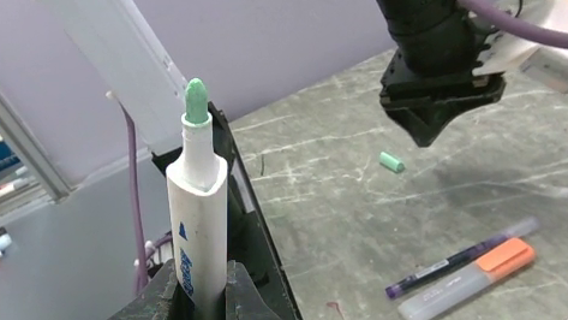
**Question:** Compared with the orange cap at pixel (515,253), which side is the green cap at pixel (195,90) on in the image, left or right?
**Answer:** left

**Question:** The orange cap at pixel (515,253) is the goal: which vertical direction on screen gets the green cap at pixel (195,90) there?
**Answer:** down

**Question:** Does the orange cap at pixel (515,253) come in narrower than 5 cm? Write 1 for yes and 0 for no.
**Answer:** 1

